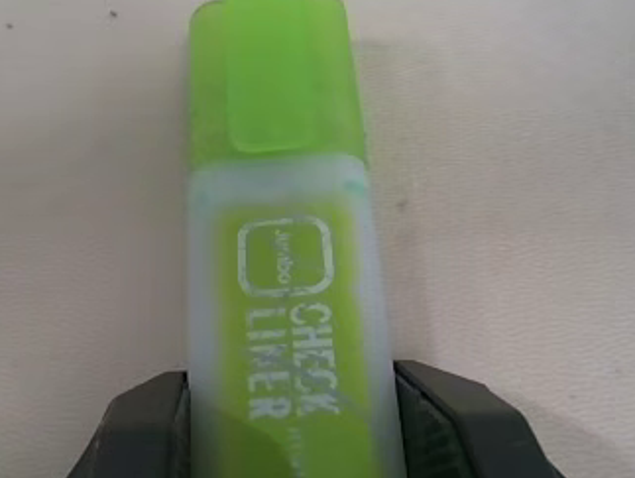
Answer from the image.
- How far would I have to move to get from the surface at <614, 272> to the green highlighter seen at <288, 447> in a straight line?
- 62 mm or so.
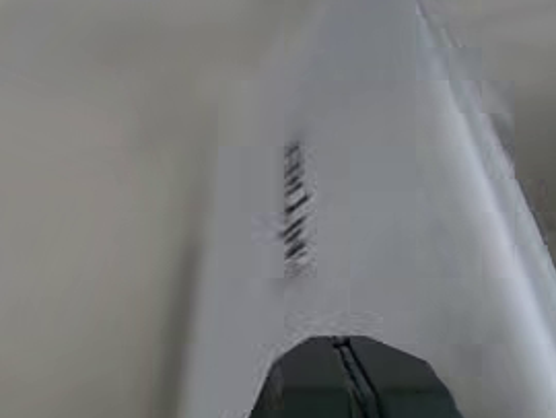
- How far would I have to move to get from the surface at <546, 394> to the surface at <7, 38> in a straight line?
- 382 mm or so.
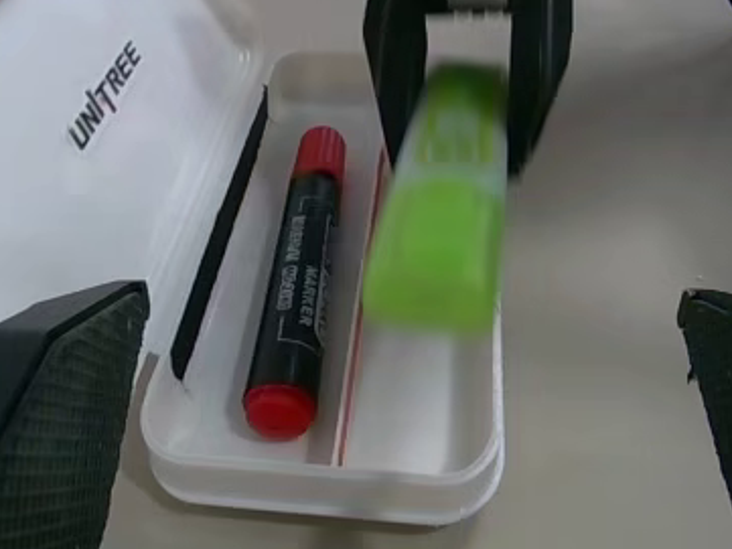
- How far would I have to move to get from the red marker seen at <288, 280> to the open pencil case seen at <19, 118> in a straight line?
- 76 mm or so.
